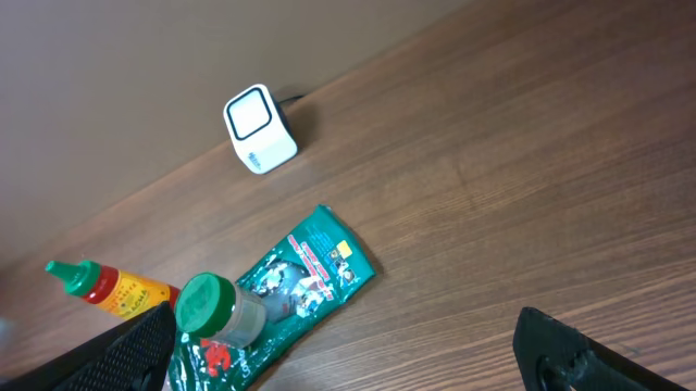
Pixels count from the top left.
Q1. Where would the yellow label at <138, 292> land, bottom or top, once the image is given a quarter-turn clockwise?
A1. top

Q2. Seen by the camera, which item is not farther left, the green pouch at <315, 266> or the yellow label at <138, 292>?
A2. the green pouch

